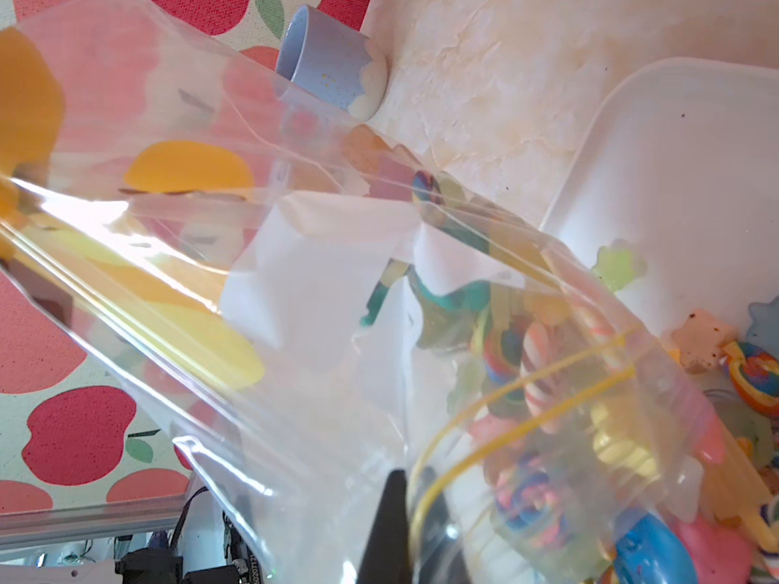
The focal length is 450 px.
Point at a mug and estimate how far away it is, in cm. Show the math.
Position in the image: (330, 60)
Opposite edges: (284, 34), (384, 90)
Apparent span = √((384 − 284)² + (90 − 34)²) = 115 px
Physical span ≈ 11.6 cm
Depth = focal length × physical span ÷ apparent span = 450 × 11.6 ÷ 115 = 45.4 cm
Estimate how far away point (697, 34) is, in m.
0.211
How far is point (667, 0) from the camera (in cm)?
22.8
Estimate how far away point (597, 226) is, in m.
0.231
